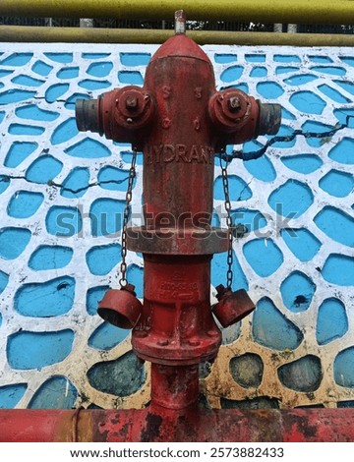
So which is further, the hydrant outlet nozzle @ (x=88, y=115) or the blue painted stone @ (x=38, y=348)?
blue painted stone
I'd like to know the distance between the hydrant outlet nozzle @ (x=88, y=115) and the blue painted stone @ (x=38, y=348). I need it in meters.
0.749
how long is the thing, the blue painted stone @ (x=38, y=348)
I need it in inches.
7.2
